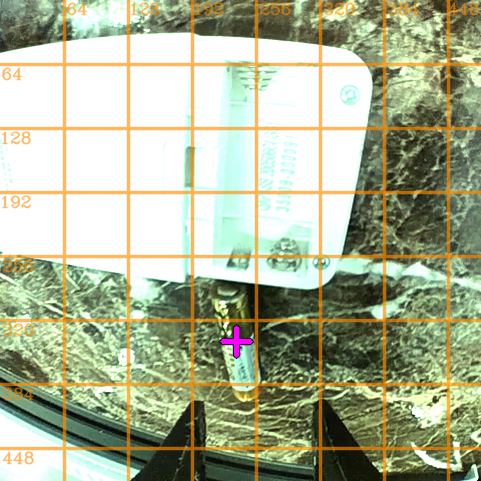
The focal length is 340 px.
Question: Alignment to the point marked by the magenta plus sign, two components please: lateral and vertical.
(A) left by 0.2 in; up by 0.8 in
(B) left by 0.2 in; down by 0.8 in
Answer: A

